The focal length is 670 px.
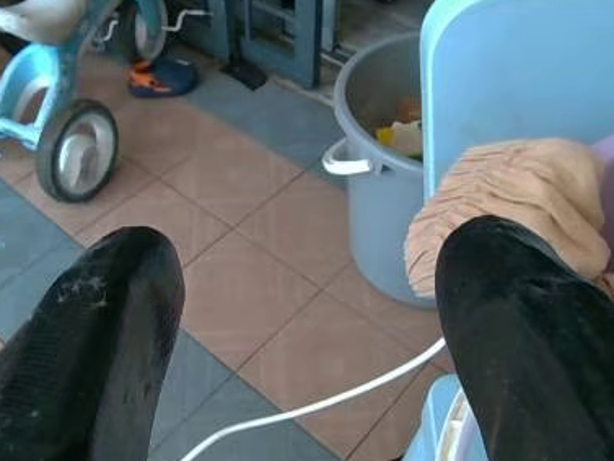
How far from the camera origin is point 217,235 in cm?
109.5

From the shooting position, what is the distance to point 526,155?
0.312 meters

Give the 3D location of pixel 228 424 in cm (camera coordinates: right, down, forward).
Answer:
(-10.6, 26.1, 88.9)

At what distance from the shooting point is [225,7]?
1.305m

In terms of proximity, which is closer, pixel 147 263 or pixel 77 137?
pixel 147 263

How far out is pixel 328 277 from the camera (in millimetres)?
1040

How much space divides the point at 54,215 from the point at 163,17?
19.66 inches

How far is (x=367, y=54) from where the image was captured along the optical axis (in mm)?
935

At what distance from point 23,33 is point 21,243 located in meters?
0.347

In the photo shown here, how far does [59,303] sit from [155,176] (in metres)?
1.145

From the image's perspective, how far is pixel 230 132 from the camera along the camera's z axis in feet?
4.138

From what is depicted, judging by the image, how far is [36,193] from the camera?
115.5 cm

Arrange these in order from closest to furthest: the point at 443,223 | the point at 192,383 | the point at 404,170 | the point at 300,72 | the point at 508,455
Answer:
the point at 508,455 < the point at 443,223 < the point at 404,170 < the point at 192,383 < the point at 300,72

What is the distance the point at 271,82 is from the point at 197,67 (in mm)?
169

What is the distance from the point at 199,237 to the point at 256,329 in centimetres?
20.5

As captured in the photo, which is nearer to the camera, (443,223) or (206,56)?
(443,223)

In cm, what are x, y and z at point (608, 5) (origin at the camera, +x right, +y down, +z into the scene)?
(15.8, -11.8, 35.2)

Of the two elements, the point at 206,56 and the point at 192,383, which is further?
the point at 206,56

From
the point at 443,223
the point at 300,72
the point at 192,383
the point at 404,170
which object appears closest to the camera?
the point at 443,223

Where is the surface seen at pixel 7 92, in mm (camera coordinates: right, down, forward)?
(-536, -248, 1145)

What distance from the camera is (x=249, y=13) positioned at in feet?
4.321

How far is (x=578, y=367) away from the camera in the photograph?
66 millimetres

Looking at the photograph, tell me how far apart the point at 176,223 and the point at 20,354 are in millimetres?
1064
